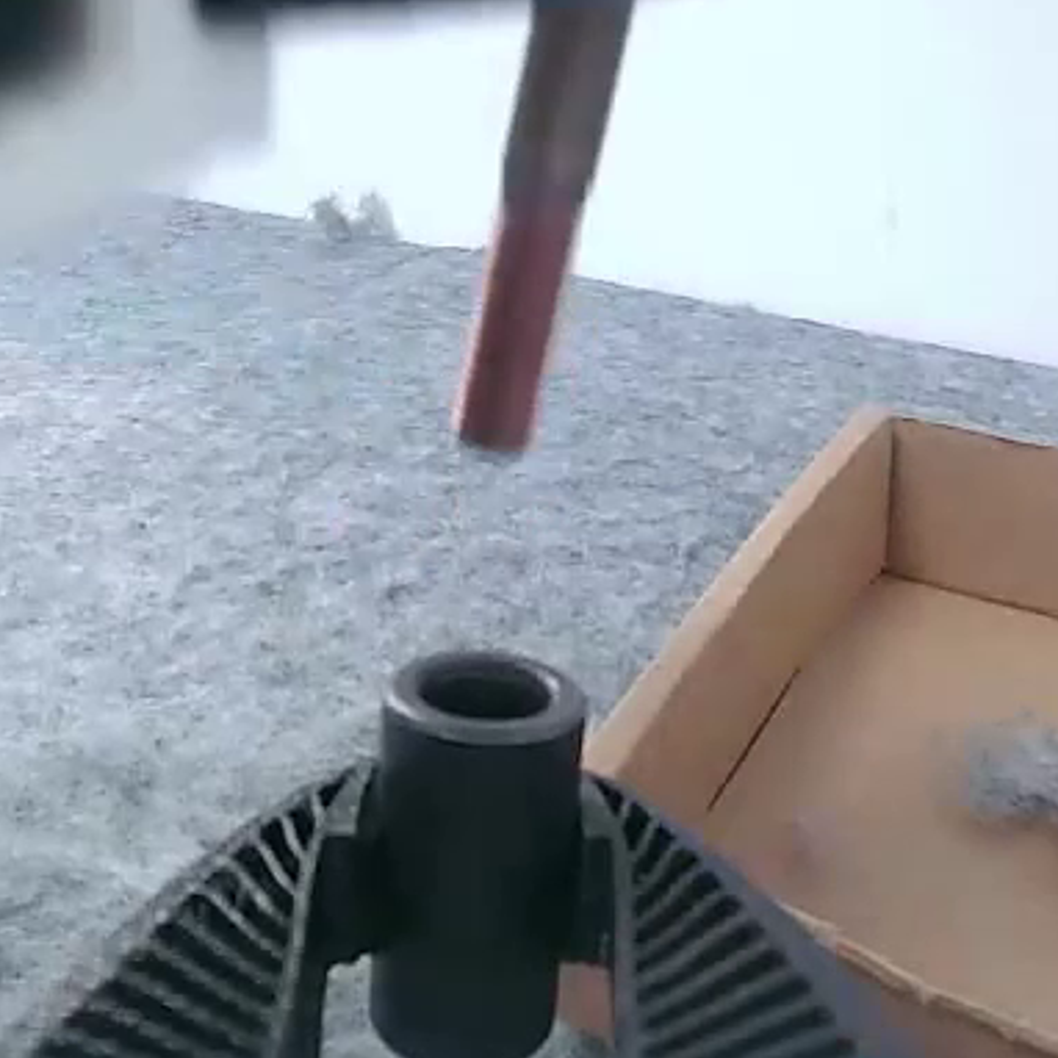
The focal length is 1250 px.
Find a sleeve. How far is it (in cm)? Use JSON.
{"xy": [477, 815], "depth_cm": 10.7}
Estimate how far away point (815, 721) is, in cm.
23.7
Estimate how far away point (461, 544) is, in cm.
29.6
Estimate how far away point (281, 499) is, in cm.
31.3
